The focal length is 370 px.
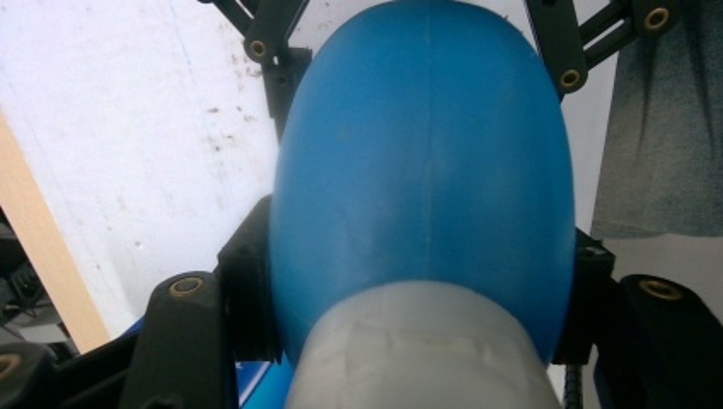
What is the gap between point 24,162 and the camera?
1.173ft

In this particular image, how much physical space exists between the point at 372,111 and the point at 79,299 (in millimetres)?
515

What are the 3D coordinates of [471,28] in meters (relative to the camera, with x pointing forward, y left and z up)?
(0.069, -0.020, 0.033)

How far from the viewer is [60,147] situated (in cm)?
34.2

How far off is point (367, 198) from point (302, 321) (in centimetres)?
2.7

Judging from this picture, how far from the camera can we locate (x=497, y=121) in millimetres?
65

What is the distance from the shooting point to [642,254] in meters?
0.945

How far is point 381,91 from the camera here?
66mm

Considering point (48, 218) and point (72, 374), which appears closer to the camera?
point (72, 374)

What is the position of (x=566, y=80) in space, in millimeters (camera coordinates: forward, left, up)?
(94, -52, 32)

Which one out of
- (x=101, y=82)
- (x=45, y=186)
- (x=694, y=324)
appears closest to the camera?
(x=694, y=324)

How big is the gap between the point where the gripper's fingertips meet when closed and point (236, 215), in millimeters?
254

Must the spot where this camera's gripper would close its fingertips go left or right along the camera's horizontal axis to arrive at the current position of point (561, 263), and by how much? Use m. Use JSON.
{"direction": "right", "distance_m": 0.027}

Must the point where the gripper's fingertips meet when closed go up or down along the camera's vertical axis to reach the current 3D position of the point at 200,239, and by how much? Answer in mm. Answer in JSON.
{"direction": "down", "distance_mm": 26}

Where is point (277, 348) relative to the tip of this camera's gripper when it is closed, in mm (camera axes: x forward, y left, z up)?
(-33, 28, -24)

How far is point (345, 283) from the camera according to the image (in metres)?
0.065

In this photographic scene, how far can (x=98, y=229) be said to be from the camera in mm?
375

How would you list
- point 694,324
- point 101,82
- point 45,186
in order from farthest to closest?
1. point 45,186
2. point 101,82
3. point 694,324

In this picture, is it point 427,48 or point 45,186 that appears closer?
point 427,48

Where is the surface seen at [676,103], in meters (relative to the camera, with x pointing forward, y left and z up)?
(0.328, -0.281, 0.091)

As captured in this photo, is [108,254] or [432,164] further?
[108,254]

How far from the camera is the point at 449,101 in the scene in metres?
0.065

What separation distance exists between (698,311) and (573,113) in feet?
0.717

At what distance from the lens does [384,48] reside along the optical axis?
68 millimetres

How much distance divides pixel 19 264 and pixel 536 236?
5.659 ft

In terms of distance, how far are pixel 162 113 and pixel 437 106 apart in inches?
12.10

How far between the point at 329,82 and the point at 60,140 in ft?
1.260
